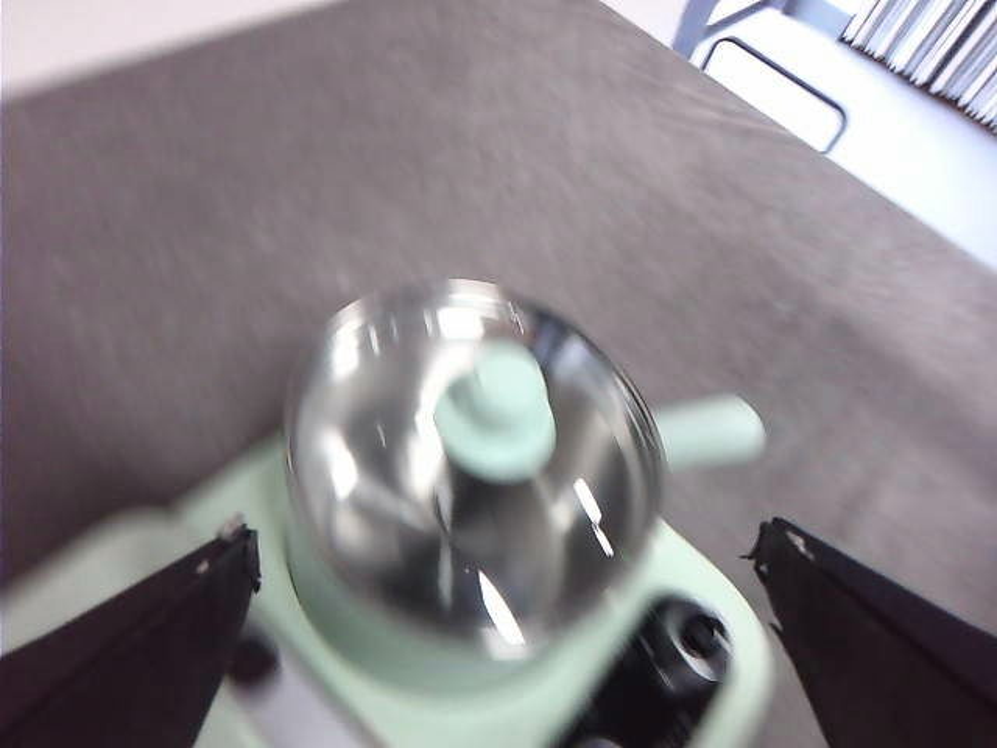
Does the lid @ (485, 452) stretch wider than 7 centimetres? yes
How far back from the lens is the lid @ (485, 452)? 26.8 centimetres
